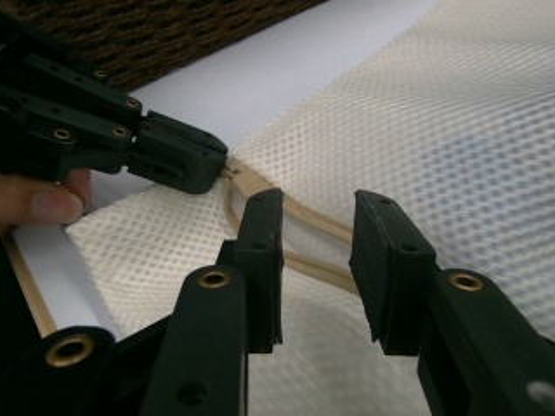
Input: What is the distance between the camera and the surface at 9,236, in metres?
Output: 0.203 metres
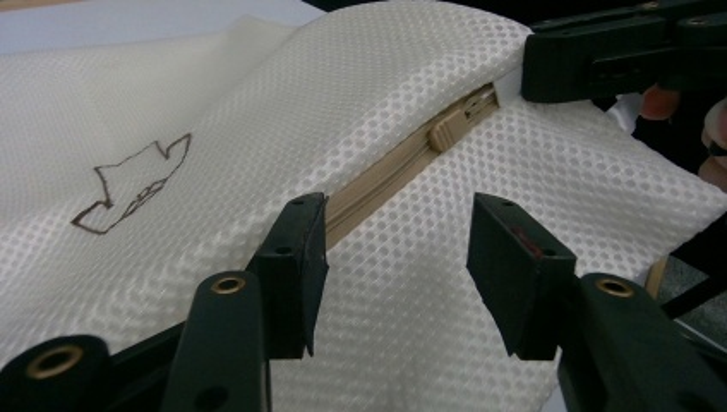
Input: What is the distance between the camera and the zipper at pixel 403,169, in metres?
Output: 0.130 metres
